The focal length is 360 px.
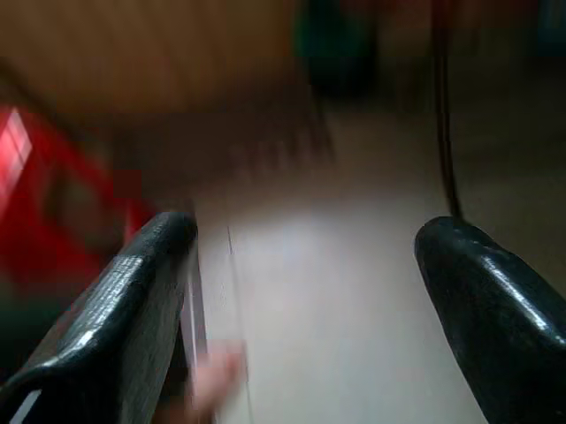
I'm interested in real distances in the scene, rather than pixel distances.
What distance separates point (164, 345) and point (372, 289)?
2.472 ft

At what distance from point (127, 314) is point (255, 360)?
0.786 meters

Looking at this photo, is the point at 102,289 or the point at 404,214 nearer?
the point at 102,289

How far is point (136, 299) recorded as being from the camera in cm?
6.3

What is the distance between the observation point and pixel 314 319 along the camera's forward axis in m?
0.788

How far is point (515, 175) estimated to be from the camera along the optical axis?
2.787 feet

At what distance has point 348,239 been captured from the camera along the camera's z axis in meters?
0.841

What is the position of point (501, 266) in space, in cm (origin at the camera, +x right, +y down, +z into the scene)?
(4.1, 1.1, 6.9)

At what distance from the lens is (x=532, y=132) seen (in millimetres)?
886

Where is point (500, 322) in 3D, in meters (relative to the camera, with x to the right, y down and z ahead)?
(0.038, 0.020, 0.064)

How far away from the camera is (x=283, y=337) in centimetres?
78.7

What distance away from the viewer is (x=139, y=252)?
0.244ft

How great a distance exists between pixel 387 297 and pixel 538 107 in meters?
0.627

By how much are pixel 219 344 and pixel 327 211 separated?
1.304 feet

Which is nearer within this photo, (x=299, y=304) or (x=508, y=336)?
(x=508, y=336)

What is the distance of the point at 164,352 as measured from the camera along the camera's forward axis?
7.7 cm

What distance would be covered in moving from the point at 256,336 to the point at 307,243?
0.792 feet

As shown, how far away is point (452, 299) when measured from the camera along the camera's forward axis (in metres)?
0.080

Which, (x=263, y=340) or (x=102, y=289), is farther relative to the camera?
(x=263, y=340)

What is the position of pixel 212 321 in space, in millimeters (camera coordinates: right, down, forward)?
(-171, 256, 837)

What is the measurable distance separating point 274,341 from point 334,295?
16.5 centimetres
